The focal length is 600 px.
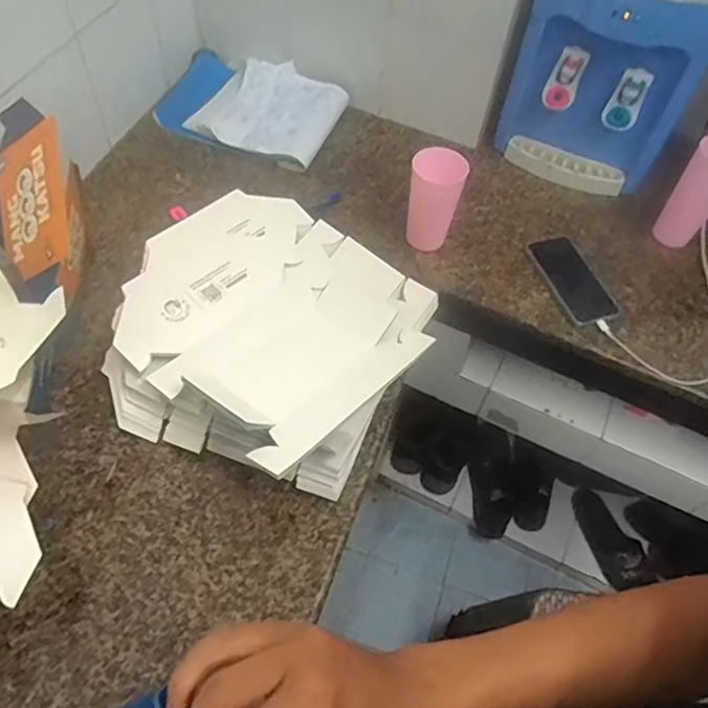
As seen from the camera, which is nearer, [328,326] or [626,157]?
[328,326]

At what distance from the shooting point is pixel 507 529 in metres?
1.486

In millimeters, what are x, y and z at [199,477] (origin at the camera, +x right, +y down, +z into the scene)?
(-184, 146, 715)

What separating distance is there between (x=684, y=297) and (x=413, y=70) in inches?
24.58

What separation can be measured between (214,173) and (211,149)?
0.060m

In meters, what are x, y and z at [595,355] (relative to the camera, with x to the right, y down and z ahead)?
(0.345, 0.002, 0.859)

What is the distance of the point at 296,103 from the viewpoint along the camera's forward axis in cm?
111.4

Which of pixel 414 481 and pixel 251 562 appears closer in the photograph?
pixel 251 562

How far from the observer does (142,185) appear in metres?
1.005

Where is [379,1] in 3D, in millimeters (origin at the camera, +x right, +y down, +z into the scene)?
(45, -616, 1050)

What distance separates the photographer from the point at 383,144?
1.098 meters

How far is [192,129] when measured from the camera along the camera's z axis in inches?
42.54

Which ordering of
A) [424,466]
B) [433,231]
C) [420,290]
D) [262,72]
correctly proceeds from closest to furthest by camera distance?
[420,290]
[433,231]
[262,72]
[424,466]

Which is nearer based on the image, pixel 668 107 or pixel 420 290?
pixel 420 290

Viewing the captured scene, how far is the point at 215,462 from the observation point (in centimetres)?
72.8

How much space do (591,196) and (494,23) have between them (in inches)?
13.69

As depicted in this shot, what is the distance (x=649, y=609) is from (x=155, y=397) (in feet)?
1.833

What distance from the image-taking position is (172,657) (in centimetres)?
60.7

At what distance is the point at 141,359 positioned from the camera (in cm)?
72.5

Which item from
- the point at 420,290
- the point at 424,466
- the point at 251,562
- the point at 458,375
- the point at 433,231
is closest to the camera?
the point at 251,562

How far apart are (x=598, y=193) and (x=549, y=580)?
0.969 m

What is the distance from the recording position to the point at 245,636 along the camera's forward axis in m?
0.319

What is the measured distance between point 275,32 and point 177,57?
0.681ft
